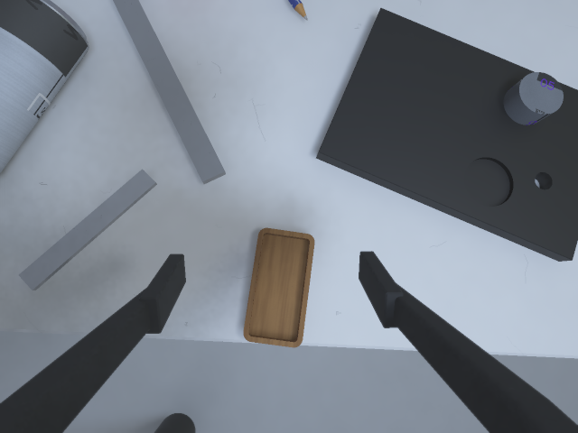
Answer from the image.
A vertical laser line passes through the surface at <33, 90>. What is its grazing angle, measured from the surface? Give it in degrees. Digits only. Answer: 16
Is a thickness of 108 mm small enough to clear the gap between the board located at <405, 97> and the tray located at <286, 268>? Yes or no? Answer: No
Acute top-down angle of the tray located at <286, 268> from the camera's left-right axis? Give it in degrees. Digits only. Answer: 82
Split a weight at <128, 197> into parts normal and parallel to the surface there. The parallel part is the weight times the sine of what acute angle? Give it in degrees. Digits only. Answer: 1
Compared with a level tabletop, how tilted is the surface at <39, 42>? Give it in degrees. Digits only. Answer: 47
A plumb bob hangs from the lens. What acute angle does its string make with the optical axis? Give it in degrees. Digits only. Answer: 11
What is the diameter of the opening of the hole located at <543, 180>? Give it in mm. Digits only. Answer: 13
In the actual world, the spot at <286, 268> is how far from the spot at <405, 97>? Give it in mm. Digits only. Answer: 147
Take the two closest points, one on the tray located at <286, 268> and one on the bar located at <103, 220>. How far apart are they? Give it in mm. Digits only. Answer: 78
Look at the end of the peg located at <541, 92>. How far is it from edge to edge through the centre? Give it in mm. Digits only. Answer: 31
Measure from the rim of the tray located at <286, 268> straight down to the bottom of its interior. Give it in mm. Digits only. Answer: 8
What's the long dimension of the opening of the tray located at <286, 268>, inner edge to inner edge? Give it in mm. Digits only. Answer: 66
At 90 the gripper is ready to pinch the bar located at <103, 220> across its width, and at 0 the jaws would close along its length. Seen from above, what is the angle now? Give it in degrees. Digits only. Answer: 44
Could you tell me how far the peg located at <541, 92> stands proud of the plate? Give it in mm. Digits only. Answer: 17
